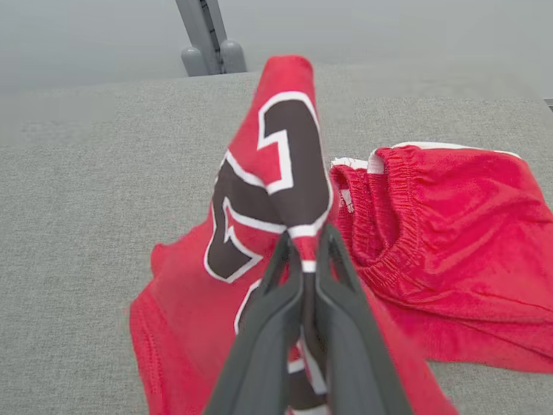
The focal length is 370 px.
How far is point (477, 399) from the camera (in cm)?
21.2
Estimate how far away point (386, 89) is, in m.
0.385
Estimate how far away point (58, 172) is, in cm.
33.4
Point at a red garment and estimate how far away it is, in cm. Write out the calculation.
Location: (447, 223)
Endpoints: (424, 143), (485, 363)
Span in pixels = sqrt((485 - 424)**2 + (363 - 143)**2) = 228 px
Actual span ~ 14.7 cm
Depth = focal length * actual span / span in pixels = 370 * 14.7 / 228 = 23.9 cm
